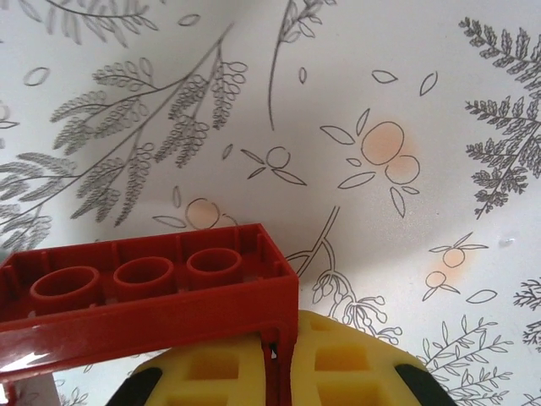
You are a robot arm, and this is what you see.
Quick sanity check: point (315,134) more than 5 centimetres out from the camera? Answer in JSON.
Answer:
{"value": true}
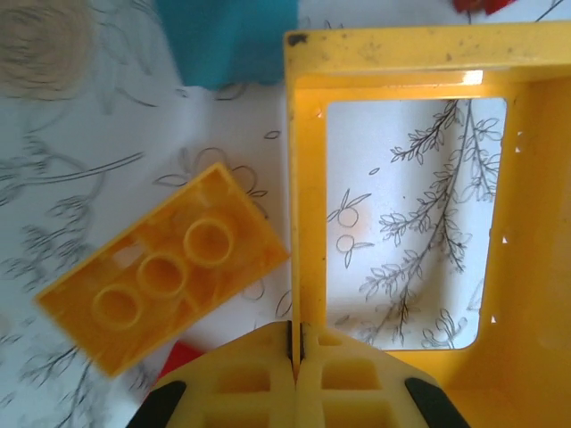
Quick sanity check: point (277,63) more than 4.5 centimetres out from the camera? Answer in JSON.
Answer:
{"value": true}
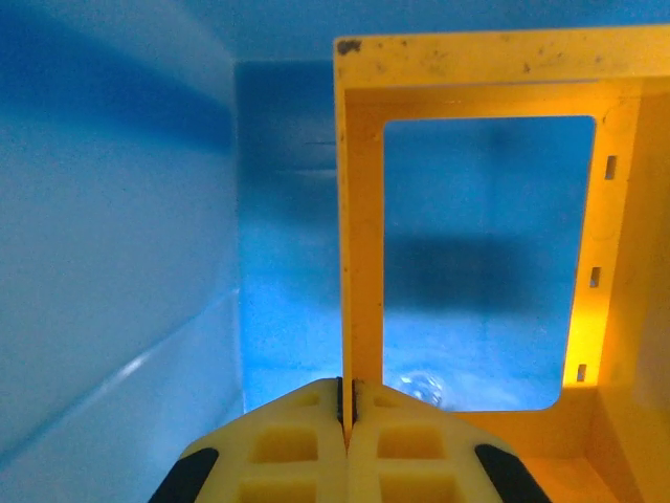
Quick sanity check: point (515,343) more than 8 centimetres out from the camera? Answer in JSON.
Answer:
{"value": true}
